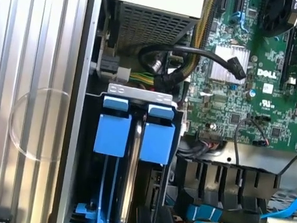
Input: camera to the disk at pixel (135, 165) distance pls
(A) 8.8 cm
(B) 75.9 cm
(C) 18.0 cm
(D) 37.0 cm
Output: C
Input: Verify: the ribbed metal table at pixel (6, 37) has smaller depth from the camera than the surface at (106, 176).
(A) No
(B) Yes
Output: A
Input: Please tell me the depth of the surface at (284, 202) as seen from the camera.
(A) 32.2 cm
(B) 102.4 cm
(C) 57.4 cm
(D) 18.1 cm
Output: A
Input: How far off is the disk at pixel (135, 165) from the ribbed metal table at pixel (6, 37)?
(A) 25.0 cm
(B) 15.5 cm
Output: A
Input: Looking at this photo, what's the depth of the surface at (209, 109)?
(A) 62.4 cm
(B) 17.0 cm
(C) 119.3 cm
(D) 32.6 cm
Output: D
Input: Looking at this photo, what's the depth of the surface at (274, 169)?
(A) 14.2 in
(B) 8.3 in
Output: A
